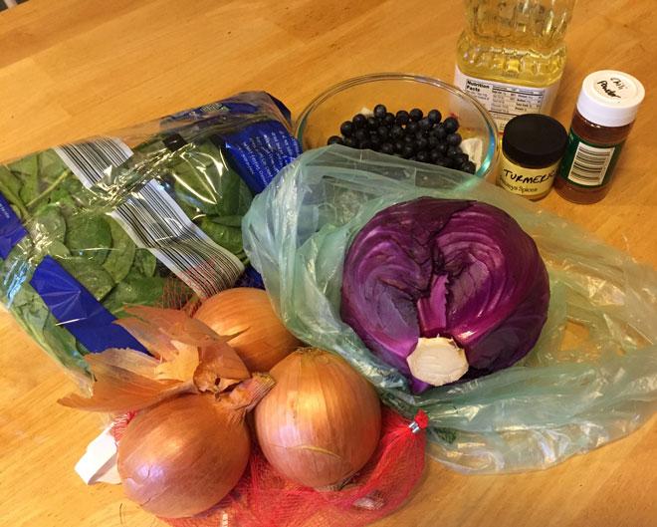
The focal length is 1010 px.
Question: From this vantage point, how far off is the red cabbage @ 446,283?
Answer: It's 65.7 cm away.

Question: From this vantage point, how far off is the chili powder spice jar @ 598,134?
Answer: It's 75.6 cm away.

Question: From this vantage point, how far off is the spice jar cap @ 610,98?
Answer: It's 73.8 cm away.

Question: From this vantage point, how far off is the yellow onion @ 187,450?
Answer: It's 63.4 cm away.

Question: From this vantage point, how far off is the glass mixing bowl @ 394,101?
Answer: It's 87.9 cm away.

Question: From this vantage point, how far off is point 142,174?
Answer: It's 72.8 cm away.

